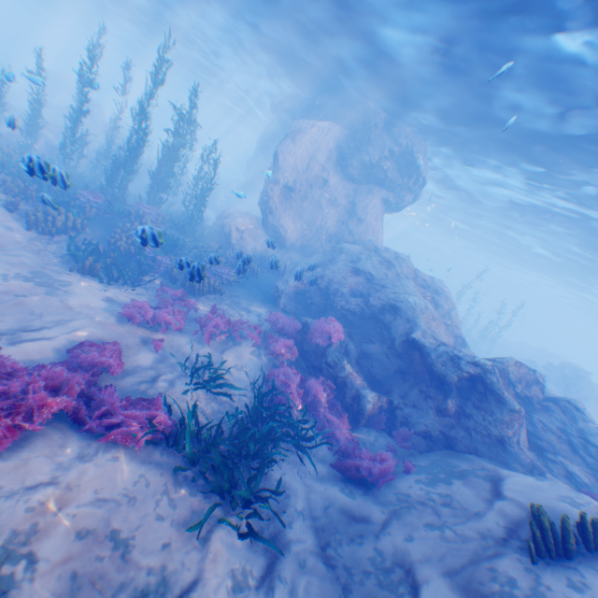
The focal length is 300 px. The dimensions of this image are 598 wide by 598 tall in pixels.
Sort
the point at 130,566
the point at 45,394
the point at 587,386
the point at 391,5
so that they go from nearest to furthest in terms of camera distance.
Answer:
the point at 130,566
the point at 45,394
the point at 391,5
the point at 587,386

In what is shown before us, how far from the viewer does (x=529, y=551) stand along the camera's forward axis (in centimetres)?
451

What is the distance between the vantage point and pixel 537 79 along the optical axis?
1034 centimetres

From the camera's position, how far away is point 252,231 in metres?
17.9

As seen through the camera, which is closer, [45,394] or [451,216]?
[45,394]

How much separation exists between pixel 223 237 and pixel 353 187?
9364 millimetres

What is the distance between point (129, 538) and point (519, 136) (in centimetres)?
1942

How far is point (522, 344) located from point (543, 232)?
66.4 ft

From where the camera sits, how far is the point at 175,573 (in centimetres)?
412

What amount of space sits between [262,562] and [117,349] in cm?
544

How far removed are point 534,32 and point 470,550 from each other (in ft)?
43.5

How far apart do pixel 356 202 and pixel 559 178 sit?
35.2ft

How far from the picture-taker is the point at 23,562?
11.1 feet

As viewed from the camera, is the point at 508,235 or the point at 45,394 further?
the point at 508,235

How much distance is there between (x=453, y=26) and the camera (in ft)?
33.0

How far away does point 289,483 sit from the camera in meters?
6.68

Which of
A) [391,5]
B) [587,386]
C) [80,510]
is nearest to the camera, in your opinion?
[80,510]

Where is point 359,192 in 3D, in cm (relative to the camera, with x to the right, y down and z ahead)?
(404, -712, 2006)

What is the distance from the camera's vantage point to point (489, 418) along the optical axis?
327 inches

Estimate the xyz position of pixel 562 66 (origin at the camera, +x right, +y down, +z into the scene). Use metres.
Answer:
(8.25, -7.28, 9.38)

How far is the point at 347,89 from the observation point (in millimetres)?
18547

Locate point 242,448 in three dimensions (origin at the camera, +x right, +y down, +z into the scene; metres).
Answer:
(-1.30, 3.44, 6.86)

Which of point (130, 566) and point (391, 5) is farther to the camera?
point (391, 5)
